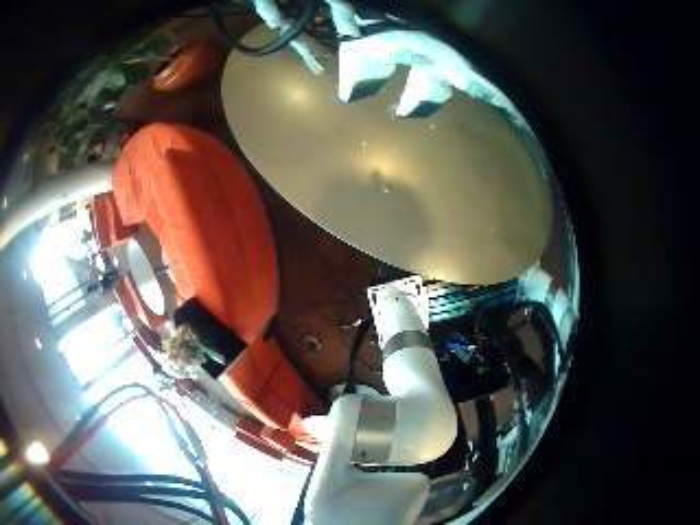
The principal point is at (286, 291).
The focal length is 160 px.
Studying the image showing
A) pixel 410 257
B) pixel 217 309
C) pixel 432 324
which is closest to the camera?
pixel 410 257

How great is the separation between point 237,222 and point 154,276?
1.114 metres

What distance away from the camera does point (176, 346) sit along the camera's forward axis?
2.496ft

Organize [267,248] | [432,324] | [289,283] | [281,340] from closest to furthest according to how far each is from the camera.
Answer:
[432,324] → [267,248] → [289,283] → [281,340]

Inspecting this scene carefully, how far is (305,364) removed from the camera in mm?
1586

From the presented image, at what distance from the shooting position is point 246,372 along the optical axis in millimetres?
1168

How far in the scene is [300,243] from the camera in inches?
41.91

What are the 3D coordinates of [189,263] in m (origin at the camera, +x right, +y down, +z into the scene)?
(-0.430, -0.124, 0.665)

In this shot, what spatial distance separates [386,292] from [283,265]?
0.912 metres

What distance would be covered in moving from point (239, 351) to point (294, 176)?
69.4cm

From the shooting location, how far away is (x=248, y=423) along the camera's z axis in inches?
122.88

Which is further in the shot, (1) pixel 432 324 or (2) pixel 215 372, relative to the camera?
(2) pixel 215 372

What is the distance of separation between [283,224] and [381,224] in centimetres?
90.2

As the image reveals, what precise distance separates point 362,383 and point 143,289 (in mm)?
2553

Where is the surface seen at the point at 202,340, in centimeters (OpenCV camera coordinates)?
(-36.8, 21.8, 66.3)

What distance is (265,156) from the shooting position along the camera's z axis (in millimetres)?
251

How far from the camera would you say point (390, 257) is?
248mm

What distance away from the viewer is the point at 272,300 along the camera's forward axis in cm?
106.4

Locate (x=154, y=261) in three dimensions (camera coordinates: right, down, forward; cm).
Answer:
(-131.3, -30.0, 135.3)

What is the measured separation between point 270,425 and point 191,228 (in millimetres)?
1743

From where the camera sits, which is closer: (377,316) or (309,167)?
(309,167)

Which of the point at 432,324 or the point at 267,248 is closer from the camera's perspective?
the point at 432,324

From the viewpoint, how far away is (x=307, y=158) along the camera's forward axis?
0.748 ft
